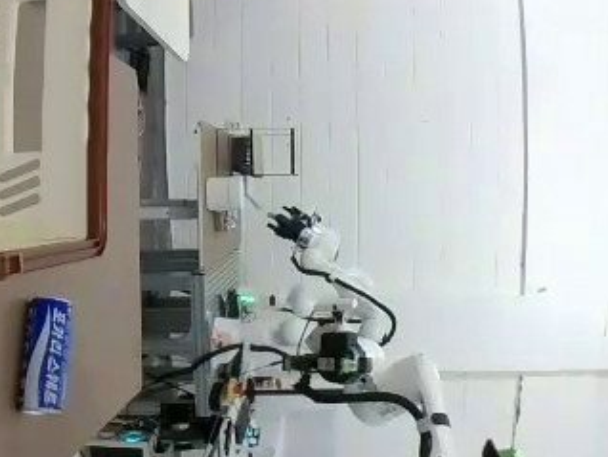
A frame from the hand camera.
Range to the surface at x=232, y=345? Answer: Roughly 2.76 m.
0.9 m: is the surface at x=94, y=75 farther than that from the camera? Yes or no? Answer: no
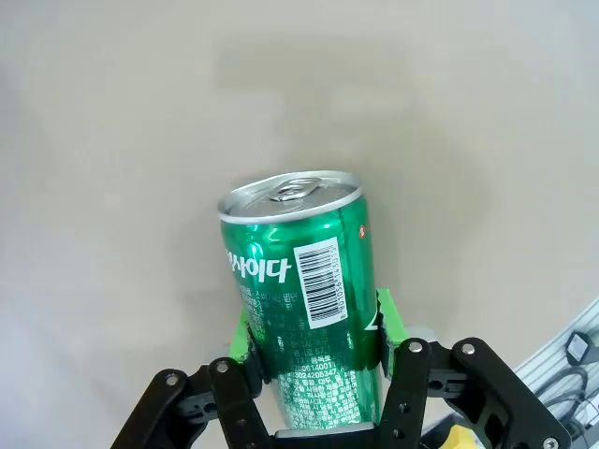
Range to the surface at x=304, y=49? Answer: Roughly 0.12 m.
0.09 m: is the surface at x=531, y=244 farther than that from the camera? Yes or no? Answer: yes
